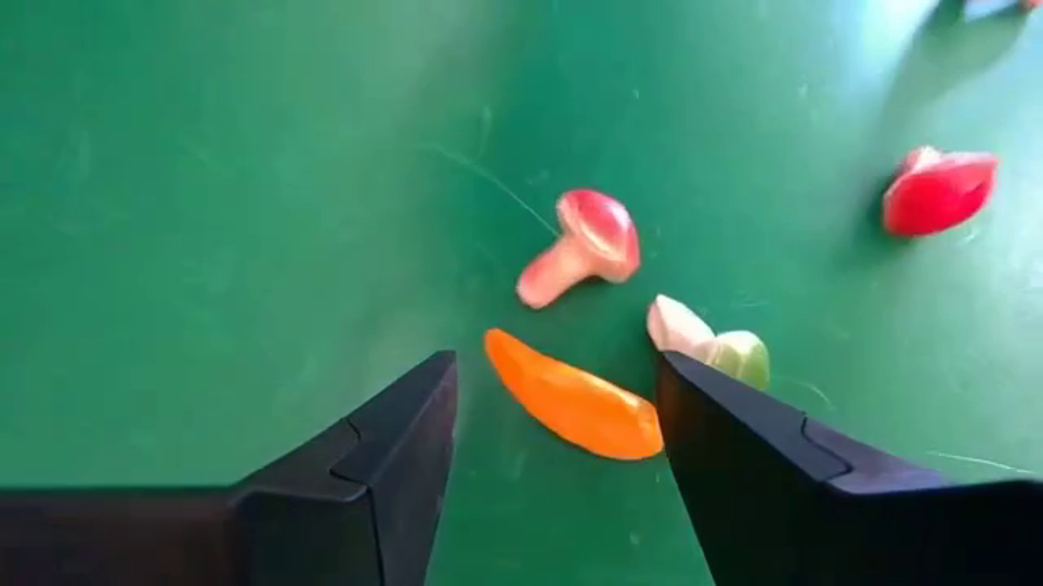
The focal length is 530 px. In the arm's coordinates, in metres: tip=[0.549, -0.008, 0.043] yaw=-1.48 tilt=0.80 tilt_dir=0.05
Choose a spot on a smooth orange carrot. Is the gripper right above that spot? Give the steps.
Smooth orange carrot: pixel (572, 397)
Going straight down, the gripper lands at: (554, 415)
Offset right in the picture ~ 0.005 m
Offset up in the picture ~ 0.004 m
Picture right, in the arm's axes = (cos(yaw), sin(yaw)) = (cos(-1.48), sin(-1.48)) = (0.091, -0.996)
Picture up, in the arm's axes = (-sin(yaw), cos(yaw)) = (0.996, 0.091)
Move = offset right * picture right + offset up * picture up = 0.005 * (0.091, -0.996) + 0.004 * (0.996, 0.091) = (0.004, -0.005) m
Goal = tip + move = (0.549, -0.008) + (0.004, -0.005) = (0.553, -0.013) m
Distance to move = sqrt(0.004**2 + (-0.005)**2) = 0.006 m
Lined up (within 0.02 m)? 0.006 < 0.02, so yes
